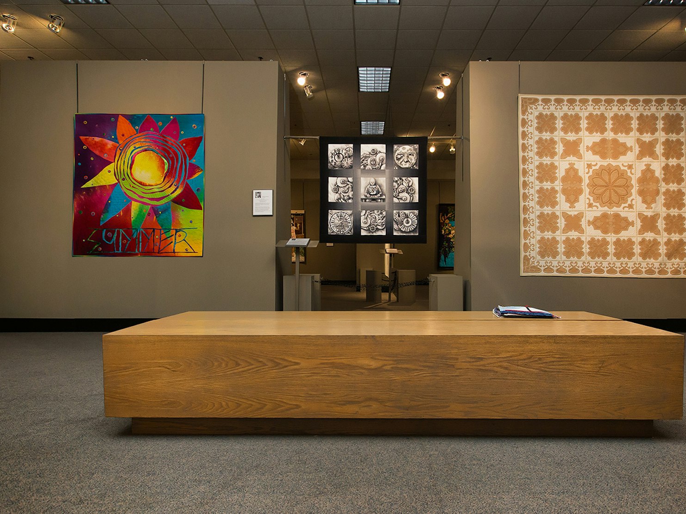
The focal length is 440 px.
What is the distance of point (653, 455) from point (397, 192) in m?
4.19

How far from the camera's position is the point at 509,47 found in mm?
6343

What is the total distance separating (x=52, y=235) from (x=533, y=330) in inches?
220

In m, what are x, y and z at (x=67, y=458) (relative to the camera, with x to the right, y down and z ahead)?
(-1.19, 0.88, 1.96)

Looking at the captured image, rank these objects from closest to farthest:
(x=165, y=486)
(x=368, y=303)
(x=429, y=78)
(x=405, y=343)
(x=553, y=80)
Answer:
(x=165, y=486)
(x=405, y=343)
(x=553, y=80)
(x=429, y=78)
(x=368, y=303)

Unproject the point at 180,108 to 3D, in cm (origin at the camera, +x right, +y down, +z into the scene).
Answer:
(-196, -181, 543)

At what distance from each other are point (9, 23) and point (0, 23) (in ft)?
0.84

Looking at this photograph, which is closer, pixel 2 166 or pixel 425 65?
pixel 2 166

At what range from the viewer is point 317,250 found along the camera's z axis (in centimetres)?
1583

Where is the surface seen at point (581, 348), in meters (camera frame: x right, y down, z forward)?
(1.09, 0.42, 1.96)

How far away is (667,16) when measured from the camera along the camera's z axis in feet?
17.5

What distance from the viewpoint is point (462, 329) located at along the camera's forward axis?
211 centimetres

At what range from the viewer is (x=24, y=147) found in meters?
5.53

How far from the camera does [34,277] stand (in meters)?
5.45

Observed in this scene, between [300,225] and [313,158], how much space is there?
234 centimetres

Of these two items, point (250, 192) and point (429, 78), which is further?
point (429, 78)

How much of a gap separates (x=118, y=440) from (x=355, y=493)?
4.05ft

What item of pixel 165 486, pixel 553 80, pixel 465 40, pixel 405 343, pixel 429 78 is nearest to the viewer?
pixel 165 486

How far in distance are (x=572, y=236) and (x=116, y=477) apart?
16.4 ft

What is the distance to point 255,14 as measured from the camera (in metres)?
5.61

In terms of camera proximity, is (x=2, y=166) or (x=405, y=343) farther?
(x=2, y=166)

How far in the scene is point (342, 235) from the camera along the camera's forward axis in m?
5.66

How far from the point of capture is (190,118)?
541 centimetres
